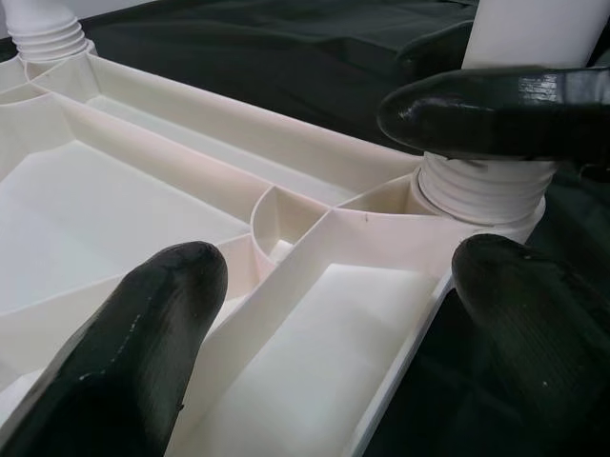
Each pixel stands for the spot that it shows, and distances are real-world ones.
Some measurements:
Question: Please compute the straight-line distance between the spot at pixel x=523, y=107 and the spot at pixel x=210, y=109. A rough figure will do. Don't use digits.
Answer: eighteen centimetres

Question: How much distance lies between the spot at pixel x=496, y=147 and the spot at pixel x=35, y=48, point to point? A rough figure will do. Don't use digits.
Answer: thirty centimetres

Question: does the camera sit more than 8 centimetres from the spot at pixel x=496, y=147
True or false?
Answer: true

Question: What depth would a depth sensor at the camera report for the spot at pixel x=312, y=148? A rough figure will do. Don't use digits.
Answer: twenty-one centimetres

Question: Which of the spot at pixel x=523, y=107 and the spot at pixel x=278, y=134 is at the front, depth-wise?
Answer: the spot at pixel x=523, y=107

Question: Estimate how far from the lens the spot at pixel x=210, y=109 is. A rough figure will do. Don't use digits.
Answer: twenty-four centimetres

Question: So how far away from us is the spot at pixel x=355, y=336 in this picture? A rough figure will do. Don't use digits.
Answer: fifteen centimetres

